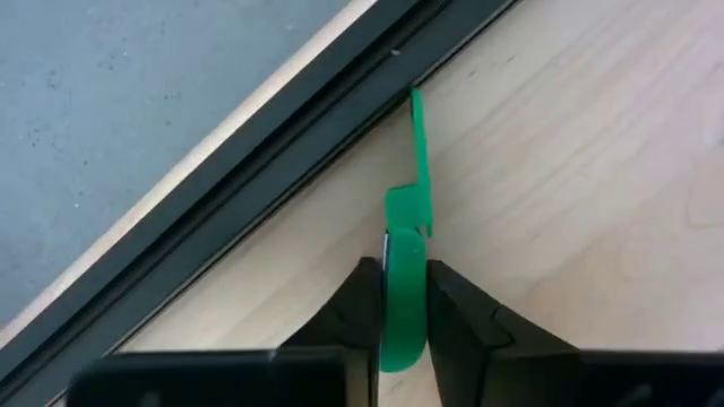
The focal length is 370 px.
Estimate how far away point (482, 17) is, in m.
0.085
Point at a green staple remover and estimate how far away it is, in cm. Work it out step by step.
Position in the image: (408, 201)
Edge pixels: (387, 229), (431, 231)
Size in pixels = sqrt((431 - 387)^2 + (231 - 229)^2) = 44 px
Actual size ≈ 1.1 cm
Distance from the camera = focal length * actual size / size in pixels = 370 * 1.1 / 44 = 9.3 cm
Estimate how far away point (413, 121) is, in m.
0.090
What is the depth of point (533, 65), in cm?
8.7
